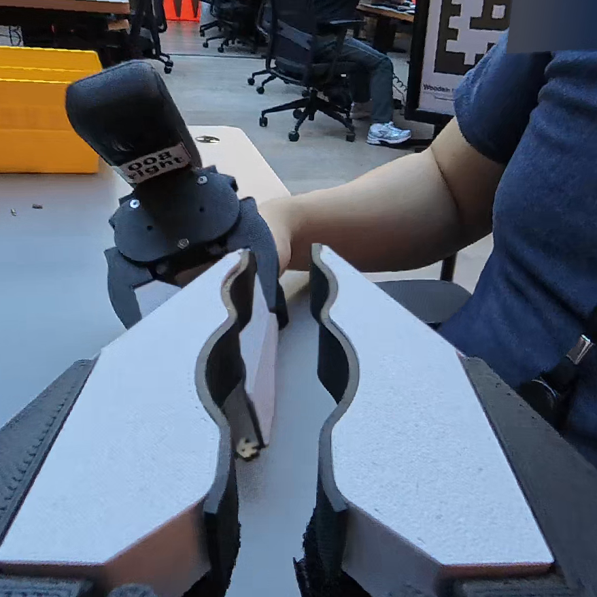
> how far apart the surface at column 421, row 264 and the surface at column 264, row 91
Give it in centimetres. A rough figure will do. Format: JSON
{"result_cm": 432}
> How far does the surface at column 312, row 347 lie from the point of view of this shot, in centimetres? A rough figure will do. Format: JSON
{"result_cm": 39}
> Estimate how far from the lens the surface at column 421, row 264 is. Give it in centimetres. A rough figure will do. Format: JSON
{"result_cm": 51}
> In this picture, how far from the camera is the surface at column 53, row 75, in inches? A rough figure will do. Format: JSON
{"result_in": 29}
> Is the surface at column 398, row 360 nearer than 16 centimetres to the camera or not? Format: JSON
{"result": true}
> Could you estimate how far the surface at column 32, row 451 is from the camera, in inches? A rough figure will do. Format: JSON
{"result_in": 3}
